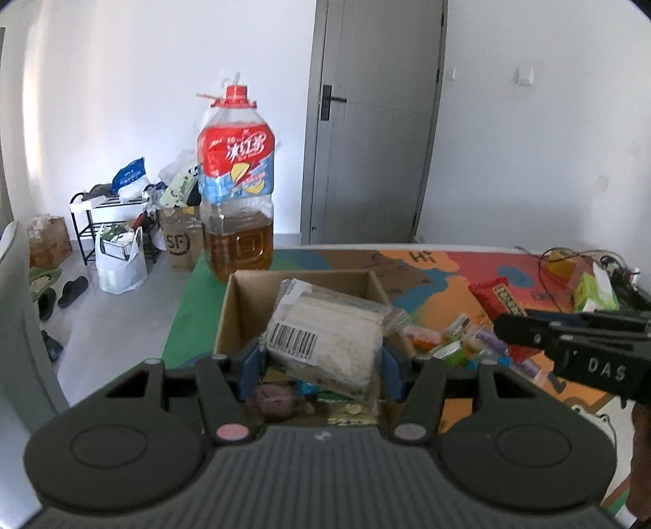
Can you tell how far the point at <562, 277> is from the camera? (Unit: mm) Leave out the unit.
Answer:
579
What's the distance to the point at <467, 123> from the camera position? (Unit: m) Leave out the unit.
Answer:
1.483
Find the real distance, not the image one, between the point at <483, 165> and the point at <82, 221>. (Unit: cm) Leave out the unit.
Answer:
267.5
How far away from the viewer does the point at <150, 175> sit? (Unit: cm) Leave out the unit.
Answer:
173.1
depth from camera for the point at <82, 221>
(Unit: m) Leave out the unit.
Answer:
1.702
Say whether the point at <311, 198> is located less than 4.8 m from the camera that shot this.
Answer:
Yes
